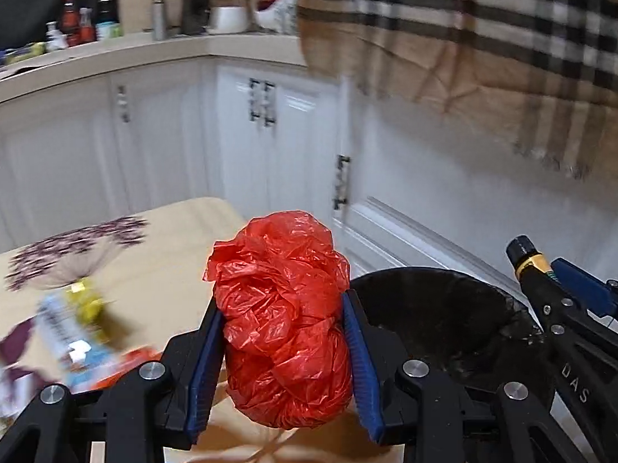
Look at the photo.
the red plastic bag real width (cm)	3.9
